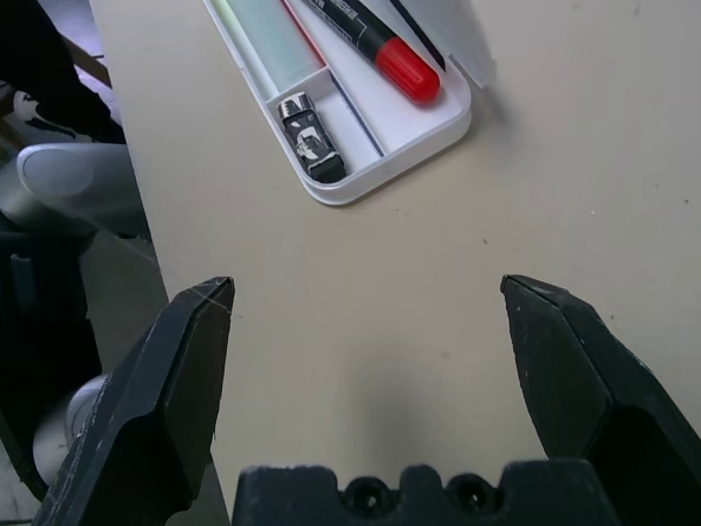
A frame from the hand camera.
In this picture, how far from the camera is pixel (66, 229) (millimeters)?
~418mm
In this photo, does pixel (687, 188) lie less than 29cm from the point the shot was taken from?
yes
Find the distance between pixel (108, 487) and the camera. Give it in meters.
~0.07m
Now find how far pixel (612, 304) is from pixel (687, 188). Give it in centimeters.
~6cm
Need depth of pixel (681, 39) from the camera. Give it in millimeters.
~206mm
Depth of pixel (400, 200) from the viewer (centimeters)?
~21cm
